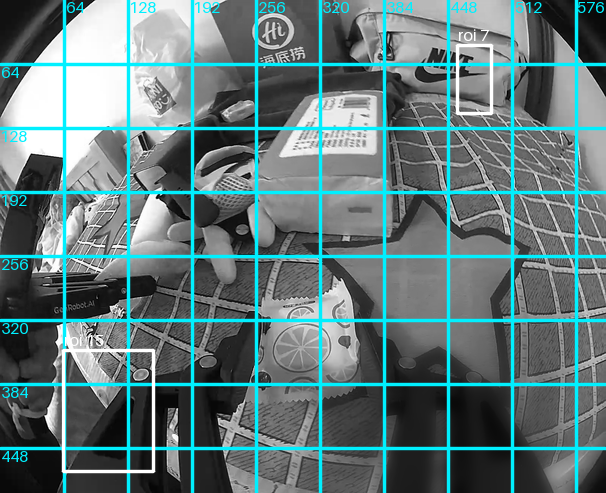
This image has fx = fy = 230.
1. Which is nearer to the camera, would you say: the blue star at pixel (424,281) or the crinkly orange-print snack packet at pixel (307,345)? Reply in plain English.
The crinkly orange-print snack packet is the nearer one.
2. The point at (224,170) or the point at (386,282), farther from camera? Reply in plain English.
The point at (224,170), by depth.
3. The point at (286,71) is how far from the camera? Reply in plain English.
The point at (286,71) sits about 14.2 inches away.
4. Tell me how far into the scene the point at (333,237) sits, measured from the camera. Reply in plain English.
I'd say 6.6 inches.
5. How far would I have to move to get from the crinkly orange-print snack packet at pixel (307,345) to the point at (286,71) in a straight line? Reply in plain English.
About 19.3 inches, straight-line.
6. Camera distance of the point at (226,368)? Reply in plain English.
It's 2.7 inches away.
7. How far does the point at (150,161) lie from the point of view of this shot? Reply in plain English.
Around 8.9 inches.
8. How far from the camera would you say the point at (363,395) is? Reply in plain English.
Close to 4.0 inches.
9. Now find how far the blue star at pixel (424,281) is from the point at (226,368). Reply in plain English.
My estimate is 4.6 inches.
